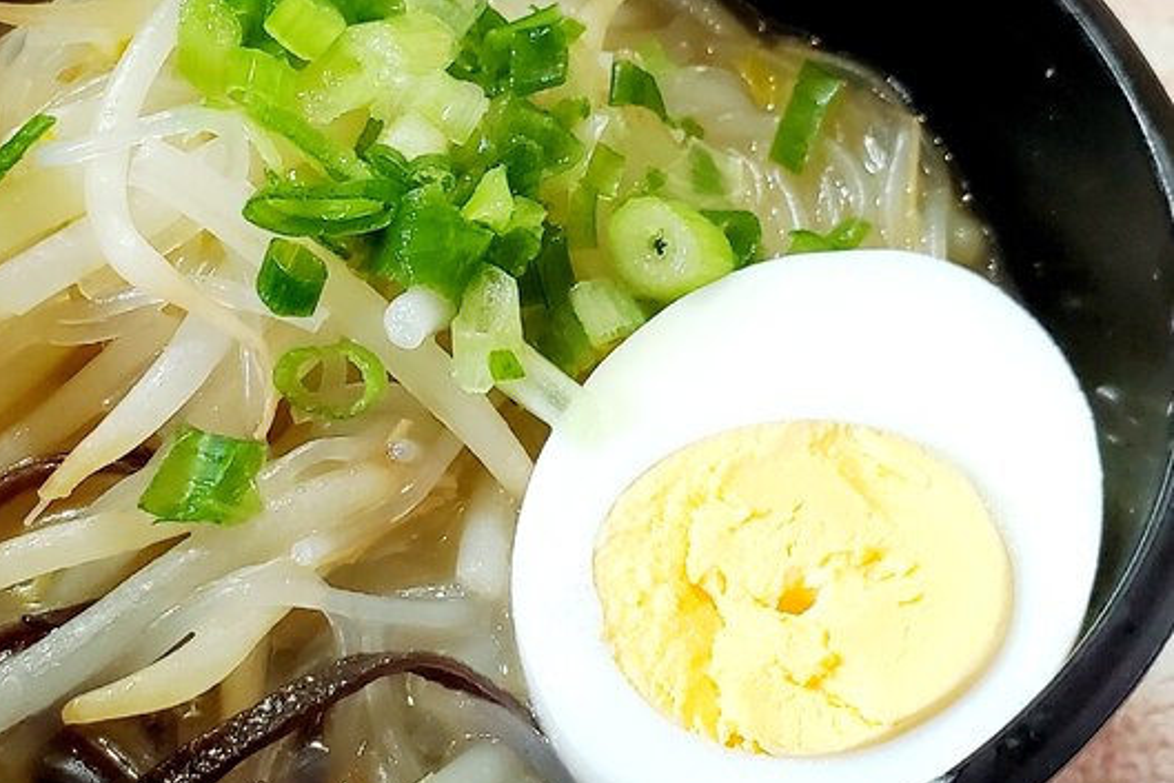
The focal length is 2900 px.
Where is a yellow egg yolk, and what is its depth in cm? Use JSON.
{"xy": [800, 586], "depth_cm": 22.0}
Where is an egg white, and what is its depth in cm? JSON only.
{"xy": [806, 371], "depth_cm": 23.3}
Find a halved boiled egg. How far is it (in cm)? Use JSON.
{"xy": [806, 548], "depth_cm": 22.1}
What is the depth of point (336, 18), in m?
0.24
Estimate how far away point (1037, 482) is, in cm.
22.7
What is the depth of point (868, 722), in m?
0.21
